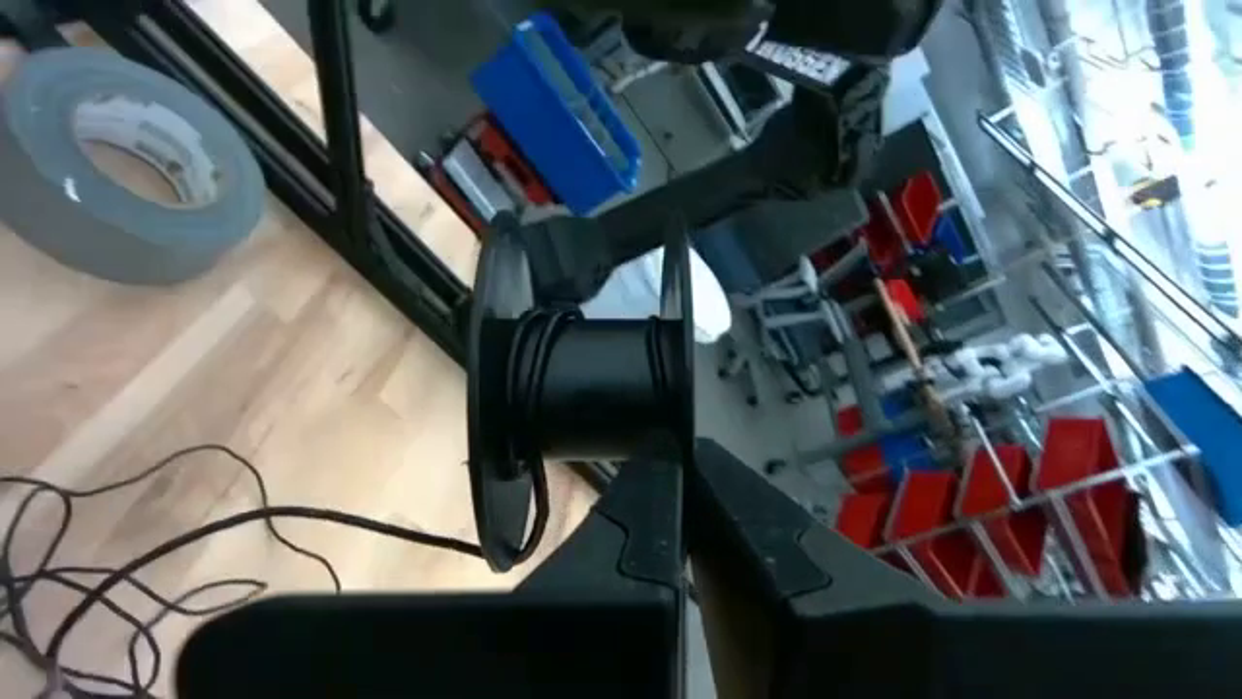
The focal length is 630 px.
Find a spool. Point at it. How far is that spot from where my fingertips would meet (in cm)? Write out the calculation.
Where the fingertips would meet: at (684, 460), depth ≈ 10.9 cm
Spool: at (579, 385), depth ≈ 12.3 cm
Ahead = object depth − fingertip depth = 12.3 − 10.9 = 1.4 cm
Right of the fingertips ≈ -1.9 cm
Down from the fingertips ≈ -1.2 cm
Straight-line distance = √(ahead² + right² + down²) = √(1.4² + (-1.9)² + (-1.2)²) = 2.6 cm
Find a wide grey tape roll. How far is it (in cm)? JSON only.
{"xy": [84, 96], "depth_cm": 35.8}
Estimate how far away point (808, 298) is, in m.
3.596
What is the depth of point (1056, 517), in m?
2.682
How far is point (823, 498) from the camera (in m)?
3.565
